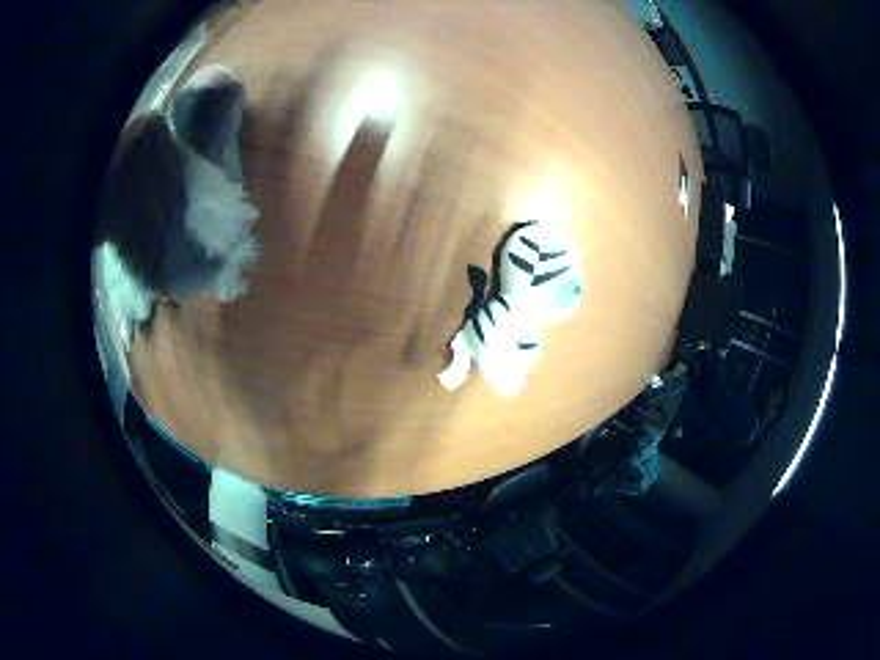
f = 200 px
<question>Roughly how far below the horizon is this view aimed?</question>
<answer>~57°</answer>
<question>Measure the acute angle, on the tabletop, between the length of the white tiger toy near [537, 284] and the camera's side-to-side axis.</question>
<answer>~62°</answer>
